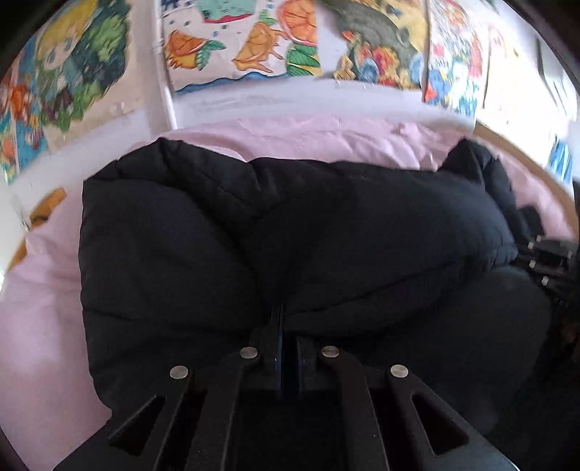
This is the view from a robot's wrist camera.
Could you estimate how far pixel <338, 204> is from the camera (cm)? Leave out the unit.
11.9
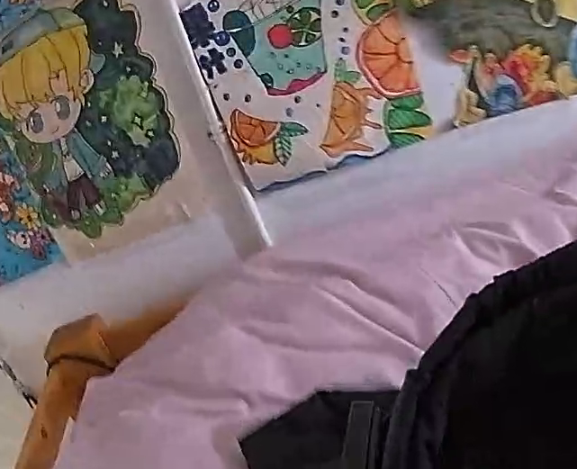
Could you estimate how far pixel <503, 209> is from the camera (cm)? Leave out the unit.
66.7
